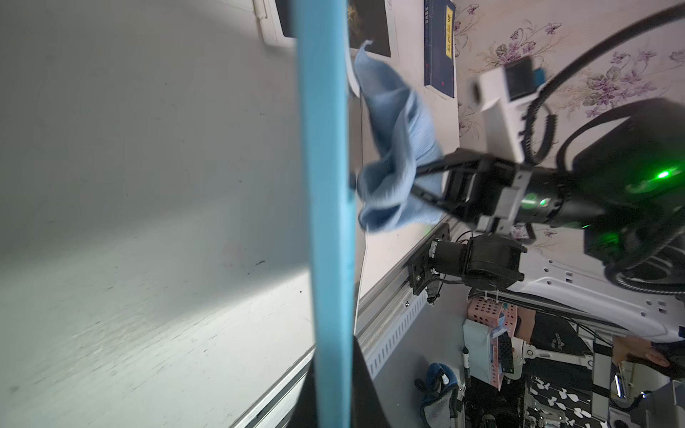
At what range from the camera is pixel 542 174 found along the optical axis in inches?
9.06

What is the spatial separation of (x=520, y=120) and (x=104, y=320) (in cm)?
34.9

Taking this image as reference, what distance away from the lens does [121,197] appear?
6.00 inches

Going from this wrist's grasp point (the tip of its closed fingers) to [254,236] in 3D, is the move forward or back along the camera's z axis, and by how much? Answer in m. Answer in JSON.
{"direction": "forward", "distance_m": 0.125}

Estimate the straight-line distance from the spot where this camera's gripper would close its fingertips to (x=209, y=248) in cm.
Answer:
14.3

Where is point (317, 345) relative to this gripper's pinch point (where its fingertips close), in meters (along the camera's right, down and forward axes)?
(-0.005, -0.020, -0.036)

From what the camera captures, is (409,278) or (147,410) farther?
(409,278)

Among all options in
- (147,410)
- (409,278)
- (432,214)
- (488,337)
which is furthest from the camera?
(488,337)

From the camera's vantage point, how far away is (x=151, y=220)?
164 millimetres

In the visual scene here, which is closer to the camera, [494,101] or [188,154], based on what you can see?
[188,154]

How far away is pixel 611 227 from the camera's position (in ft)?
0.713

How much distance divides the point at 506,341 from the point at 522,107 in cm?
71.5

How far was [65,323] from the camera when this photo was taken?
13.7cm

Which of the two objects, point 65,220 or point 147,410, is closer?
point 65,220

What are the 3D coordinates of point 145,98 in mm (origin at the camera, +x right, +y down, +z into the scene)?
(-128, -70, 159)

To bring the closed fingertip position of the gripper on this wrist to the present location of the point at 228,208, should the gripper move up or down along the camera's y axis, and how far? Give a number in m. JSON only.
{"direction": "up", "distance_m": 0.053}

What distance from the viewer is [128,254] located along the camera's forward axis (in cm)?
15.6

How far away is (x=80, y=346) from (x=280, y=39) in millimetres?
265

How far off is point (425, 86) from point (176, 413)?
1.833 ft

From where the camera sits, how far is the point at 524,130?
0.725ft

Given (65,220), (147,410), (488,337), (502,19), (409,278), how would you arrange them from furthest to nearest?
1. (488,337)
2. (502,19)
3. (409,278)
4. (147,410)
5. (65,220)

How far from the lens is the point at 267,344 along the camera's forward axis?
235mm

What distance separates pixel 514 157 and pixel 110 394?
0.358 metres

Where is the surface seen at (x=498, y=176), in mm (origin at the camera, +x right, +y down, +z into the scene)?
(155, -31, 232)

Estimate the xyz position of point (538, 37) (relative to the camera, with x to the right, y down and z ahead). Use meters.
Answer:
(0.463, -0.377, 0.554)

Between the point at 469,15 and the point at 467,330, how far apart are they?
816mm

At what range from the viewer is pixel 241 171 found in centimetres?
20.9
